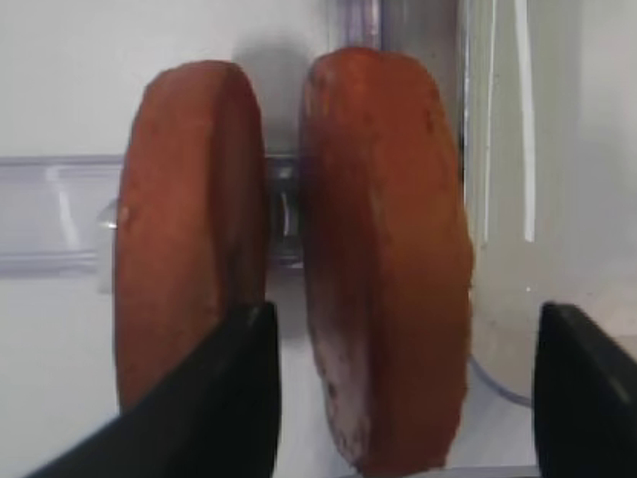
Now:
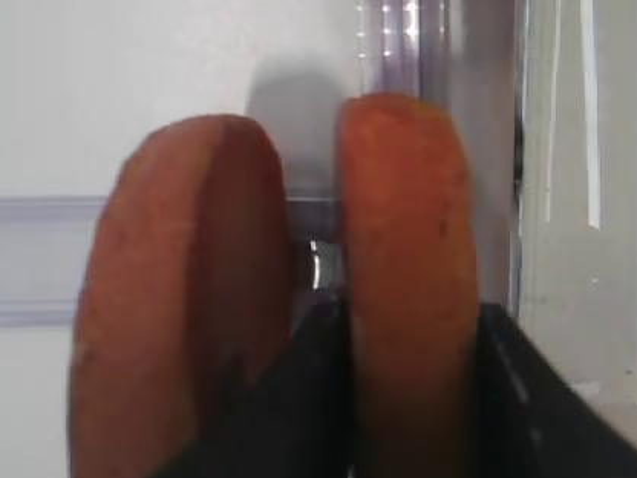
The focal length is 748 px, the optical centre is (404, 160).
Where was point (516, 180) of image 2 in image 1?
[462, 140]
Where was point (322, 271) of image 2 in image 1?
[290, 220]
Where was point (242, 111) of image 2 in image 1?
hidden
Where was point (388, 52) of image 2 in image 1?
[352, 27]
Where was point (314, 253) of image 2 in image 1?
[284, 203]
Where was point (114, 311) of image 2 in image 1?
[151, 182]
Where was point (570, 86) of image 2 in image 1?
[505, 60]
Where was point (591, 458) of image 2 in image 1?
on the gripper
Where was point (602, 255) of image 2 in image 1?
[535, 207]
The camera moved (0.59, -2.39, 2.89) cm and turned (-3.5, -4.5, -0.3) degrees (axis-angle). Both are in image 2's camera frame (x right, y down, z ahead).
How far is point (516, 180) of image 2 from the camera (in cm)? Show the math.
Same point in image 1: (462, 140)
Lens distortion: small
Without the rotation = (462, 140) rotated by (3.5, 4.5, 0.3) degrees = (522, 94)
Parallax in y = 94 - 180 = -86 px
Pixels from centre = 94 - 160 = -66 px
Depth = (focal length * move down - pixels from centre * move ahead) / parallax = (748 * (-2.39) - (-66) * 2.89) / (-86) = (-1787.72 - (-190.74)) / (-86) = -1596.98 / (-86) = 18.6 cm
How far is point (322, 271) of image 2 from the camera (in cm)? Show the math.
Same point in image 1: (290, 220)
Lens distortion: small
Without the rotation = (290, 220) rotated by (3.5, 4.5, 0.3) degrees = (350, 173)
Parallax in y = 173 - 271 = -98 px
Pixels from centre = 173 - 160 = 13 px
Depth = (focal length * move down - pixels from centre * move ahead) / parallax = (748 * (-2.39) - 13 * 2.89) / (-98) = (-1787.72 - 37.57) / (-98) = -1825.29 / (-98) = 18.6 cm
